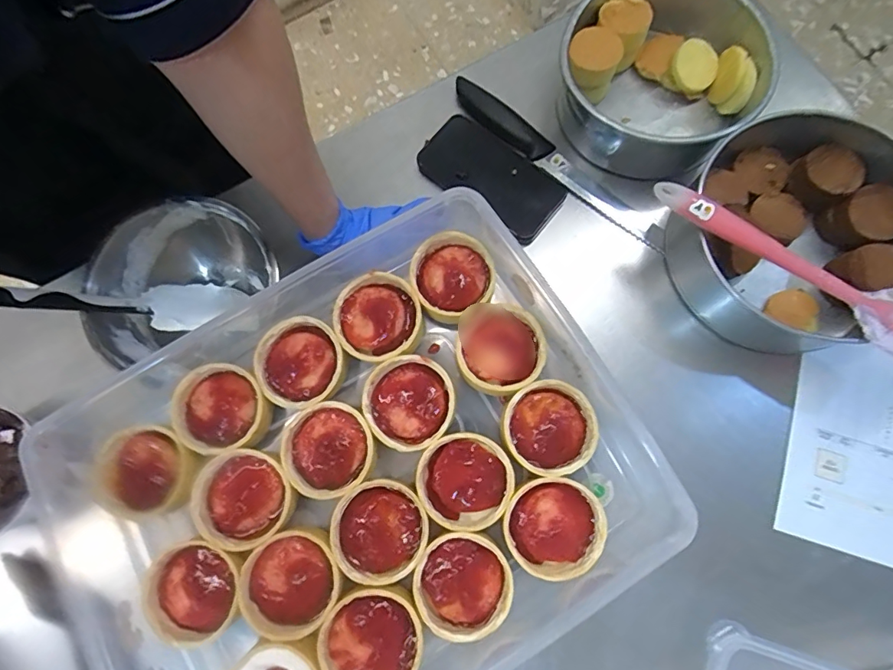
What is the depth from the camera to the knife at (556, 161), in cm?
49.7
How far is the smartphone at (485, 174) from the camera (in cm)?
49.4
